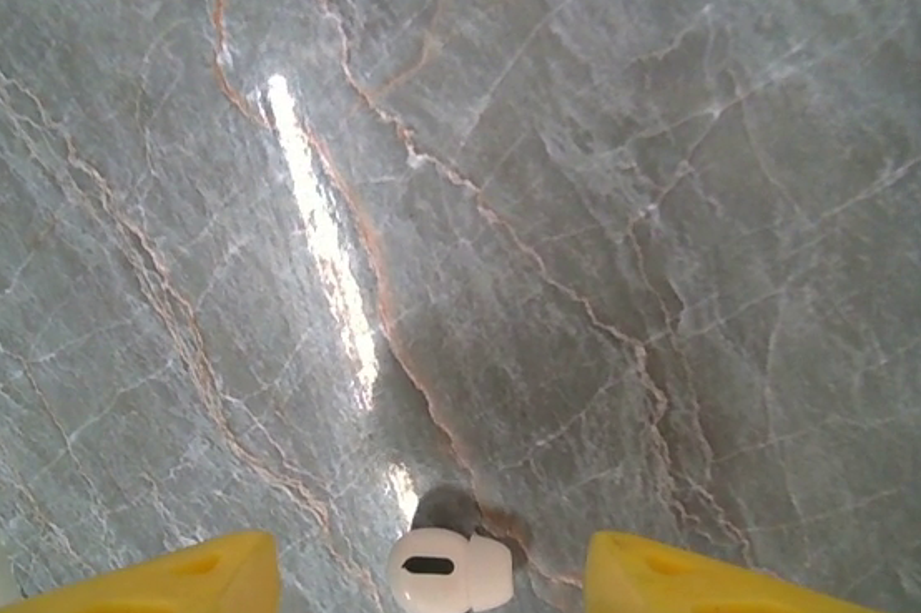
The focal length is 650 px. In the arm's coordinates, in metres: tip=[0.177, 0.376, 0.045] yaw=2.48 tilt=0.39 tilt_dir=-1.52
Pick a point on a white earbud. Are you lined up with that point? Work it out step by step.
White earbud: pixel (449, 568)
Where the gripper would land: (469, 484)
Error right in the image ≈ -0.002 m
Error up in the image ≈ -0.013 m
Image right, in the arm's axes = (cos(yaw), sin(yaw)) = (cos(2.48), sin(2.48)) = (-0.789, 0.614)
Image up, in the arm's axes = (-sin(yaw), cos(yaw)) = (-0.614, -0.789)
Move = error right × image right + error up × image up = -0.002 × (-0.789, 0.614) + (-0.013) × (-0.614, -0.789) = (0.010, 0.009) m
New position = tip + move = (0.177, 0.376) + (0.010, 0.009) = (0.187, 0.385) m
Length of the move = √(0.010² + 0.009²) = 0.013 m
Lined up (within 0.02 m)? 0.013 < 0.02, so yes
